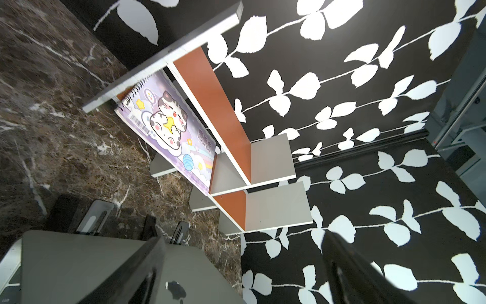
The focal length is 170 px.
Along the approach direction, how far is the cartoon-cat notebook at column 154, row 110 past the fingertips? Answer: The cartoon-cat notebook at column 154, row 110: 29.7 centimetres.
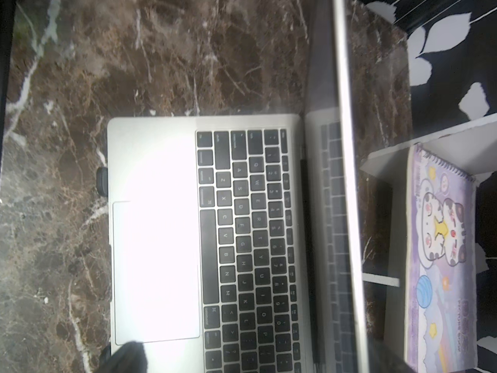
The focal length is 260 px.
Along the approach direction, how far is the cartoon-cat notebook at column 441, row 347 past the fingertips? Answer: The cartoon-cat notebook at column 441, row 347: 16.9 centimetres.
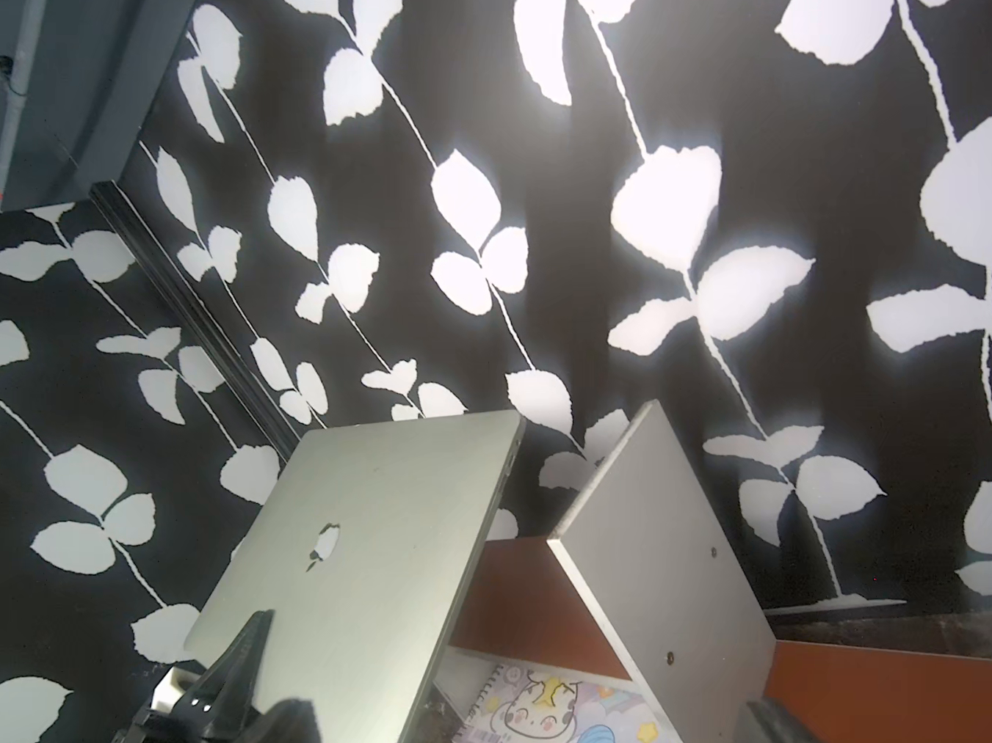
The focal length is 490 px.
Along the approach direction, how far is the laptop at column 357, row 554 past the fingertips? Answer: The laptop at column 357, row 554: 20.2 centimetres.
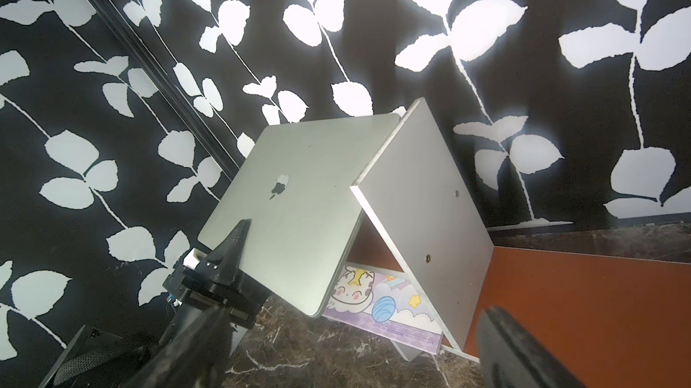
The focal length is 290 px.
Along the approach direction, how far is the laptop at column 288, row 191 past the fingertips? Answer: The laptop at column 288, row 191: 24.1 centimetres.
